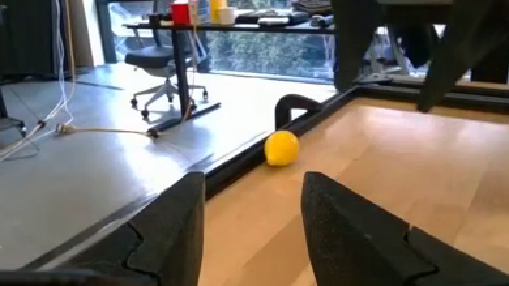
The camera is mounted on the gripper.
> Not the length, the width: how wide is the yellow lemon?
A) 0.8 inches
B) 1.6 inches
B
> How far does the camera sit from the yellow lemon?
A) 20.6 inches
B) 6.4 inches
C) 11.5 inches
A
